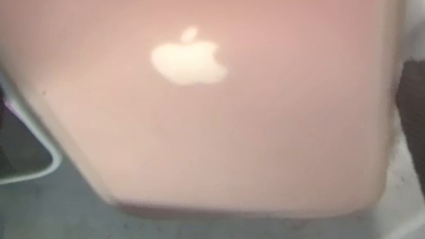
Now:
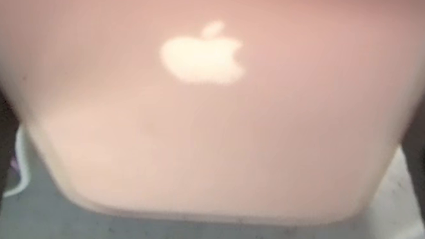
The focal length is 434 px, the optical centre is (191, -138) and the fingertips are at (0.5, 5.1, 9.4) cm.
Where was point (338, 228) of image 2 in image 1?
[346, 221]
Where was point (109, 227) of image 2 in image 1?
[124, 223]
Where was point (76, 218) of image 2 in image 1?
[93, 213]
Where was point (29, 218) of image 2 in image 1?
[48, 213]
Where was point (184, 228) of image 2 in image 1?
[198, 224]
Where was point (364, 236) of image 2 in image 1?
[369, 229]
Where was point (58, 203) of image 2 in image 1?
[79, 199]
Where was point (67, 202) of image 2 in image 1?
[97, 200]
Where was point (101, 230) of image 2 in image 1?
[116, 226]
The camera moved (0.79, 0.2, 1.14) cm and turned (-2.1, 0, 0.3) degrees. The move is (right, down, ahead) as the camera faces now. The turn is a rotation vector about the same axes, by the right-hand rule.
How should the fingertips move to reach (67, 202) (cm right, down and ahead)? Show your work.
Same point in image 1: (97, 200)
Lens distortion: small
Without the rotation = (97, 200) rotated by (2.1, 0, -0.3) degrees = (101, 176)
Parallax in x = 101 − 67 = 34 px
Pixels from centre = 101 − 191 = -90 px
Depth = (focal length × move right − pixels from centre × move ahead) ÷ parallax = (434 × 0.79 − (-90) × 1.14) ÷ 34 = (342.86 − (-102.6)) ÷ 34 = 445.46 ÷ 34 = 13.1 cm
Right of the camera ≈ -3.8 cm
Down from the camera ≈ 9.6 cm
From the fingertips = (right, down, depth) − fingertips = (-3.8, 9.6, 13.1) − (0.5, 5.1, 9.4) = (-4.3, 4.5, 3.7) cm
Would the fingertips close on that exact spot? no
